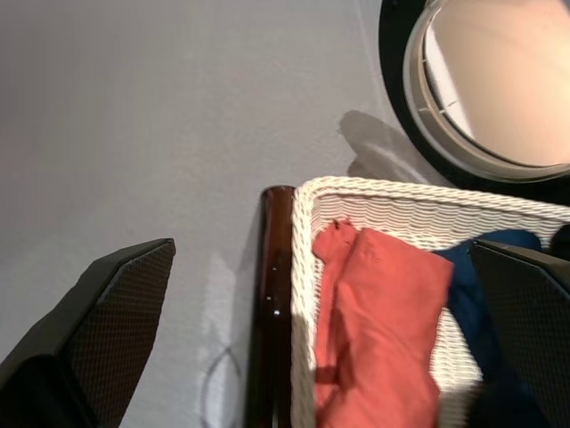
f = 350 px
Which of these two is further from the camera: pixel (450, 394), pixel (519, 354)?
pixel (450, 394)
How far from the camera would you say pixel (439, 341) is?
36.2 cm
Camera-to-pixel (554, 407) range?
7.7 cm
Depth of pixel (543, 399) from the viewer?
7.9 cm
